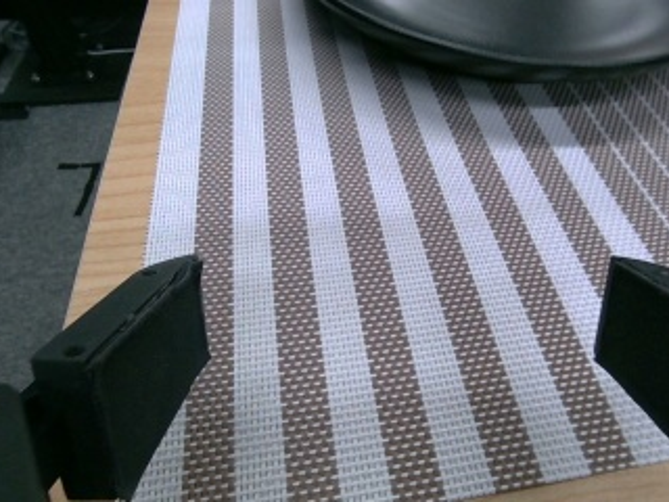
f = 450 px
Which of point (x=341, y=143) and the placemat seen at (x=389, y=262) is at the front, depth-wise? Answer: the placemat seen at (x=389, y=262)
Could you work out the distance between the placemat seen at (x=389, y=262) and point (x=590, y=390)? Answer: 62 millimetres
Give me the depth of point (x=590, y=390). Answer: 110 millimetres
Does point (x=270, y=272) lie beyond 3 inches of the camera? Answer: yes
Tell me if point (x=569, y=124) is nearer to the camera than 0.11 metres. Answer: no
